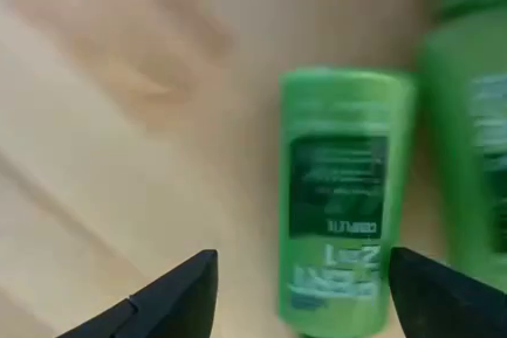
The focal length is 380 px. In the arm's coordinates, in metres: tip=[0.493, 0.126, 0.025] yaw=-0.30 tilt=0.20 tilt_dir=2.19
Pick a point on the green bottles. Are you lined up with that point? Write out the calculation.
Green bottles: pixel (338, 219)
Spot straight below the gripper: (312, 270)
Error right in the picture ≈ 0.007 m
Error up in the picture ≈ 0.016 m
Picture right, in the arm's axes = (cos(yaw), sin(yaw)) = (cos(-0.30), sin(-0.30)) = (0.955, -0.296)
Picture up, in the arm's axes = (-sin(yaw), cos(yaw)) = (0.296, 0.955)
Move = error right × picture right + error up × picture up = 0.007 × (0.955, -0.296) + 0.016 × (0.296, 0.955) = (0.011, 0.013) m
New position = tip + move = (0.493, 0.126) + (0.011, 0.013) = (0.504, 0.139) m
Length of the move = √(0.011² + 0.013²) = 0.017 m
Lined up (within 0.02 m)? 0.017 < 0.02, so yes
